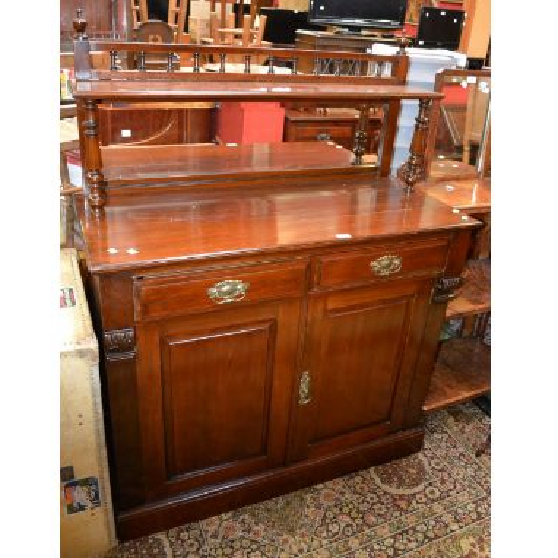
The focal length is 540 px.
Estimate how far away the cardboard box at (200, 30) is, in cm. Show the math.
Opposite edges: (198, 17), (198, 43)
Real size ≈ 29.1 cm
Size in the image = 43 − 17 = 26 px
Distance = focal length × real size ÷ size in the image = 540 × 29.1 ÷ 26 = 604.4 cm
